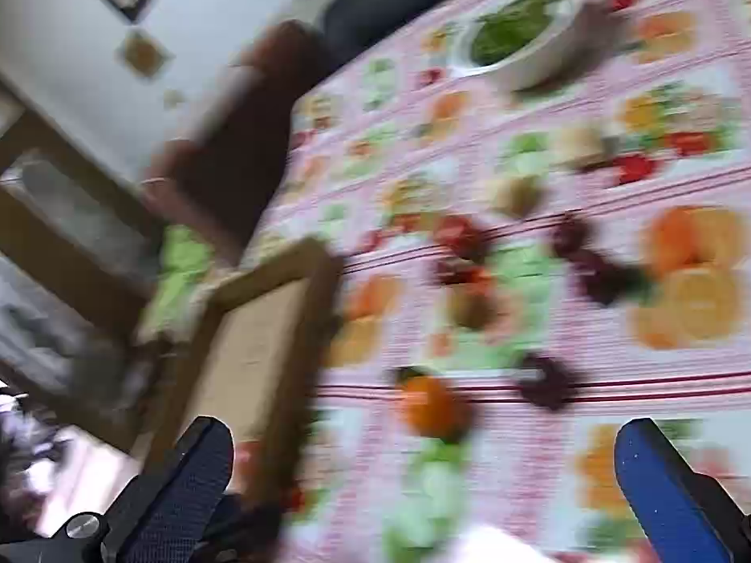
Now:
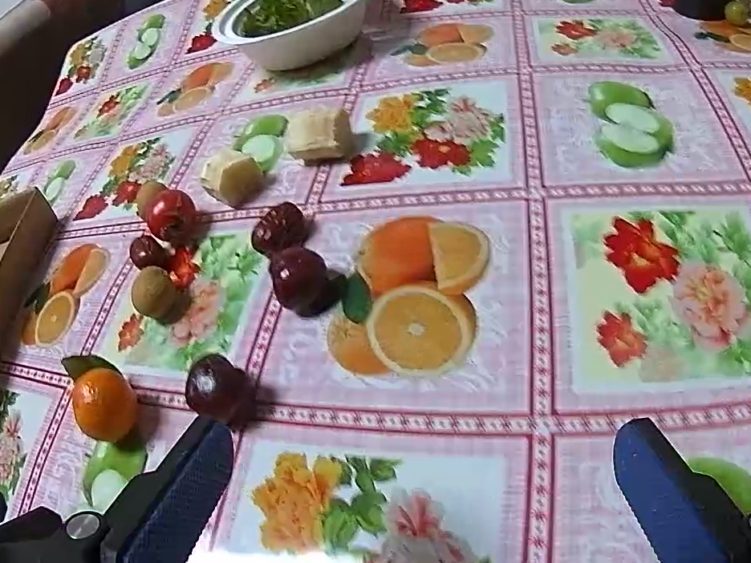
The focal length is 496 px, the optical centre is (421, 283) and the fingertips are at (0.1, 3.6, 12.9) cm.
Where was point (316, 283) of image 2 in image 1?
[612, 277]
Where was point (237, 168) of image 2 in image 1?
[518, 185]
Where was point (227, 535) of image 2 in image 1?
[553, 501]
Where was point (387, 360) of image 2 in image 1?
[679, 335]
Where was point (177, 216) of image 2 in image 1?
[471, 237]
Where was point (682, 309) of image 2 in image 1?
out of view
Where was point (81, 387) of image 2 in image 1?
[414, 394]
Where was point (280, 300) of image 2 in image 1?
[579, 296]
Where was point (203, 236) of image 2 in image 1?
[495, 251]
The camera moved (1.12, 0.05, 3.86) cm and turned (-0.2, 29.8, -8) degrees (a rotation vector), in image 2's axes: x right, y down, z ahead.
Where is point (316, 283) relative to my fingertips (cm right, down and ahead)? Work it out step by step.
Same point in image 1: (612, 277)
Lens distortion: too large to triangulate
Depth ≈ 21.4 cm
Right of the camera = (x − centre x) × depth ÷ focal length = (316 − 421) × 21.4 ÷ 496 = -4.5 cm
Down from the camera = (y − centre y) × depth ÷ focal length = (283 − 283) × 21.4 ÷ 496 = 0.0 cm
From the fingertips = (right, down, depth) − fingertips = (-4.5, 0.0, 21.4) − (0.1, 3.6, 12.9) = (-4.6, -3.6, 8.5) cm
Between the fingers? no
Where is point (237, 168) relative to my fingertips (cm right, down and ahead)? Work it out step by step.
Same point in image 1: (518, 185)
Lens distortion: too large to triangulate
Depth ≈ 27.2 cm
Right of the camera ≈ -10.8 cm
Down from the camera ≈ -6.8 cm
From the fingertips = (right, down, depth) − fingertips = (-10.8, -6.8, 27.2) − (0.1, 3.6, 12.9) = (-10.9, -10.4, 14.3) cm
Between the fingers? no
